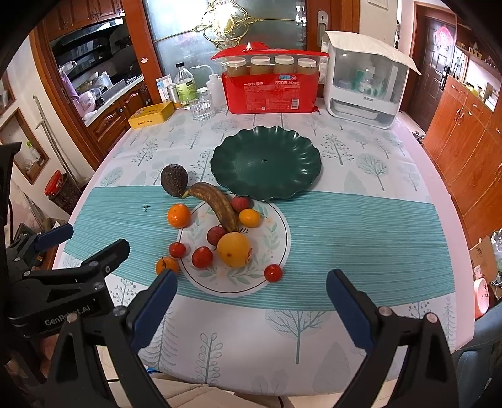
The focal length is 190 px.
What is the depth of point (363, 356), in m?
0.200
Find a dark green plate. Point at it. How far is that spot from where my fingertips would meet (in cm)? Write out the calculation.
Where the fingertips would meet: pixel (253, 268), depth: about 12.9 cm
Dark green plate: pixel (262, 163), depth: about 41.9 cm
Ahead = object depth - fingertip depth = 41.9 - 12.9 = 29.0 cm
Right of the fingertips: about 2.3 cm
Down from the fingertips: about -15.4 cm
Straight-line distance = sqrt(ahead^2 + right^2 + down^2) = sqrt(29.0^2 + 2.3^2 + (-15.4)^2) = 32.9 cm
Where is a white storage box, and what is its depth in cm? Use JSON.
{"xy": [366, 72], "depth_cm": 37.2}
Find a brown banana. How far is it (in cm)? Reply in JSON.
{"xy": [204, 191], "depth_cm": 35.6}
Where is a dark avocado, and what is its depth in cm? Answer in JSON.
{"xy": [173, 176], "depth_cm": 36.0}
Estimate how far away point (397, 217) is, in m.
0.323
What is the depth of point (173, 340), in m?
0.241
